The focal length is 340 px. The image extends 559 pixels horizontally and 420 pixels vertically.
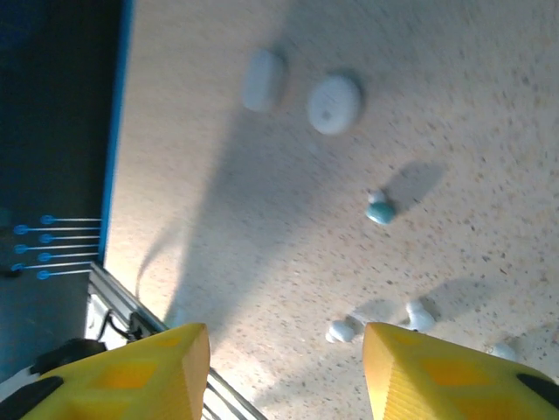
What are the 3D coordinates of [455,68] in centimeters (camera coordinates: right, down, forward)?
(12.2, -10.1, 23.6)

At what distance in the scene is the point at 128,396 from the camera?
0.058 m

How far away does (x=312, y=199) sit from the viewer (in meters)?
0.321

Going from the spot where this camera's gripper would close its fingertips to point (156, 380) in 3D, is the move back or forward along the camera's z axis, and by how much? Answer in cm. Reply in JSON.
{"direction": "back", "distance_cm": 3.0}

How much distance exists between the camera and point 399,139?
264 millimetres

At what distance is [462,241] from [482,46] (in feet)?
0.427

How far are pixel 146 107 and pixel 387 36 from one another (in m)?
0.417

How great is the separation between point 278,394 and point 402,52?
0.334m

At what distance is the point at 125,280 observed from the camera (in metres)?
0.598

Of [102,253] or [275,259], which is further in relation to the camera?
[102,253]

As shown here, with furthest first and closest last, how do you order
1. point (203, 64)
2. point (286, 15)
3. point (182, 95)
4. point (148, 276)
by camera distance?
1. point (148, 276)
2. point (182, 95)
3. point (203, 64)
4. point (286, 15)

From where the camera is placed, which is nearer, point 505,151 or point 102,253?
point 505,151

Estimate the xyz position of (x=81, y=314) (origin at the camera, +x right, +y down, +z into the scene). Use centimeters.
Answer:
(-42.5, 21.5, 72.3)

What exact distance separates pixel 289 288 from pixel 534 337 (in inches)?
7.76

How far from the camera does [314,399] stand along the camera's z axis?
315 mm

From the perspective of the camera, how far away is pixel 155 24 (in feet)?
1.762

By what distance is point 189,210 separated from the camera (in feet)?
1.517

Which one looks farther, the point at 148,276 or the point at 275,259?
the point at 148,276

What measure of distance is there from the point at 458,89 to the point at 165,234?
1.358 feet

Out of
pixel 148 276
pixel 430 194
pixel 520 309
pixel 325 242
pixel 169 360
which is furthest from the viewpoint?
pixel 148 276

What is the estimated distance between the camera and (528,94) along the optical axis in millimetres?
208

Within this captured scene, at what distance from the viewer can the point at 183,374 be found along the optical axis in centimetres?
7.2

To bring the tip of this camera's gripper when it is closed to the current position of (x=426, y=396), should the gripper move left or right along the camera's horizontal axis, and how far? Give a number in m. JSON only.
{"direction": "right", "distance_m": 0.023}

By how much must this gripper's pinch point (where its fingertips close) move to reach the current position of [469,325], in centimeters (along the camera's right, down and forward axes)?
(12.5, 4.0, 13.5)

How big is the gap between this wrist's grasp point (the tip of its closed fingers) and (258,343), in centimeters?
29.4

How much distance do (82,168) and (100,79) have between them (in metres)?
0.175

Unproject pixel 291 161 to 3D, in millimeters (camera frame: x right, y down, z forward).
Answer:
(10, -51, 339)
